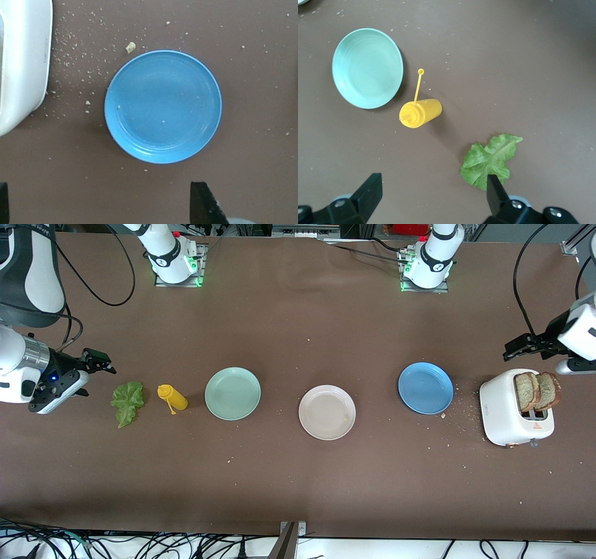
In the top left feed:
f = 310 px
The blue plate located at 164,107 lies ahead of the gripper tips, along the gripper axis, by 372mm.
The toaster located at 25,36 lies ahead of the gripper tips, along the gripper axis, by 221mm.
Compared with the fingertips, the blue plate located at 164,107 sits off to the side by 88mm to the right.
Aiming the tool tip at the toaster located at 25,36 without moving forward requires 104mm to the left and 87mm up.
